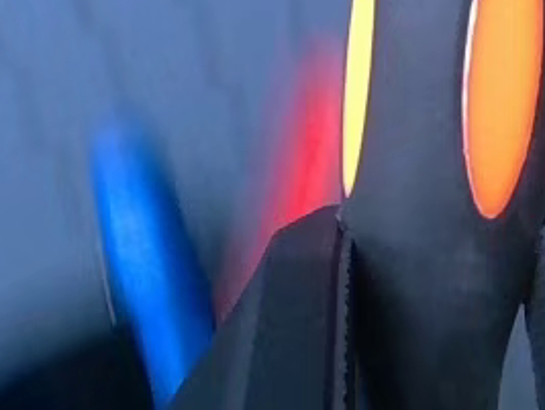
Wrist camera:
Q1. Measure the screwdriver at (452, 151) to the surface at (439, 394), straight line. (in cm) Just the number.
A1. 2.6

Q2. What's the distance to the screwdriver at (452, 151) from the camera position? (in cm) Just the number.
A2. 7.9

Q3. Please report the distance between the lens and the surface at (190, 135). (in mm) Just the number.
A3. 244

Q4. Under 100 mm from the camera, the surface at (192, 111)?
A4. no

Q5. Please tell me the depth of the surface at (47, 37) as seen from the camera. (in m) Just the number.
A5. 0.235

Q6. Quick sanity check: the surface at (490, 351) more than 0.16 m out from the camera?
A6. no

